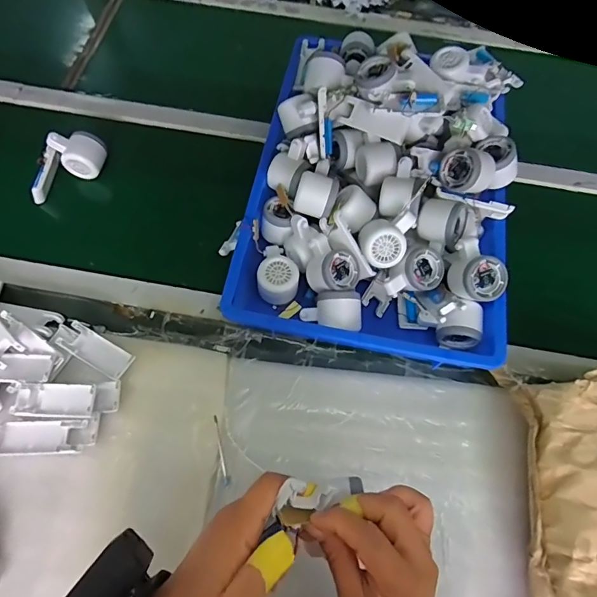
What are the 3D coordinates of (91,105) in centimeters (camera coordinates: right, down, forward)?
(-37.5, -35.0, 76.7)

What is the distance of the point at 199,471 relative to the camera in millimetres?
509

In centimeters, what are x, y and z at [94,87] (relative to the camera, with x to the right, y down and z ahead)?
(-39.3, -40.8, 81.7)

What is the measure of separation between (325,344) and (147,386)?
246 mm

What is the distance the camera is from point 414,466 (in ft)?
1.744

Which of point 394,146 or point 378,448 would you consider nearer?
point 378,448

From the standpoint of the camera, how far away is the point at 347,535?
0.906 feet

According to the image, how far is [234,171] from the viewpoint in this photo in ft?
2.645

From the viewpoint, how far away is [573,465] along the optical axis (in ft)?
1.541

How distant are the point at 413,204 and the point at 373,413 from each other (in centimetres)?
28.4

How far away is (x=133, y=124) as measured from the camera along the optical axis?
2.462 ft

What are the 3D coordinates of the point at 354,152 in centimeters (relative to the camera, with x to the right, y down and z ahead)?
(8.4, -22.1, 63.9)

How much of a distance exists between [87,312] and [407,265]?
17.78 inches

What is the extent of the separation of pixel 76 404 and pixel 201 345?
17.1 centimetres

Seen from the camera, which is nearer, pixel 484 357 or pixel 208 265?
pixel 484 357

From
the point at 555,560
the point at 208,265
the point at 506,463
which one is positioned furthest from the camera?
the point at 208,265

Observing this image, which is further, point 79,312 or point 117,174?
point 117,174

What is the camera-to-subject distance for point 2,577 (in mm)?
470

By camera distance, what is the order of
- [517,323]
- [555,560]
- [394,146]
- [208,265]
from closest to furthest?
[555,560] < [394,146] < [517,323] < [208,265]

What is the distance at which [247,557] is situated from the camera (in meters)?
0.268

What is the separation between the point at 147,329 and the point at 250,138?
15.50 inches

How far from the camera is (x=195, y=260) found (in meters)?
0.841

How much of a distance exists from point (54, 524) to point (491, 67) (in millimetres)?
891
